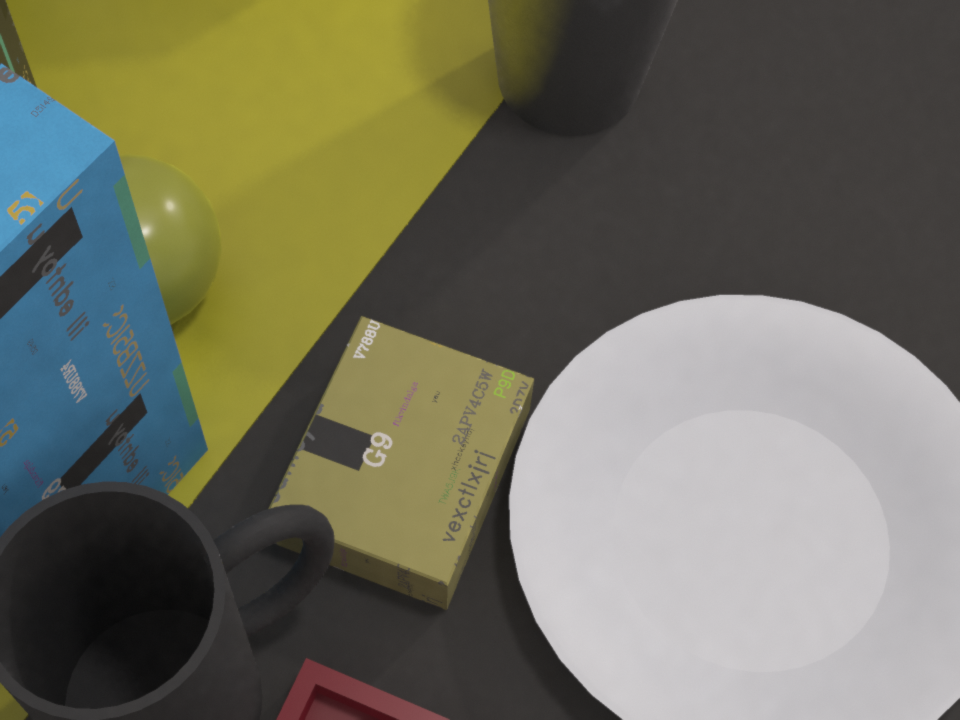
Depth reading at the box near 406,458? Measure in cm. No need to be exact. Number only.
55
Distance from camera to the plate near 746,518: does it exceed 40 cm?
Yes.
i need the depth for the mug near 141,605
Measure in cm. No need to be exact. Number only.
54
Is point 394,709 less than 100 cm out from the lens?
Yes.
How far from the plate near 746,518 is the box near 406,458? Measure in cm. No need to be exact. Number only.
12
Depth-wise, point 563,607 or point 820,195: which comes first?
point 563,607
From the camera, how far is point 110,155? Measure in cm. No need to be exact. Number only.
40
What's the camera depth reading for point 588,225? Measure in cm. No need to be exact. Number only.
62
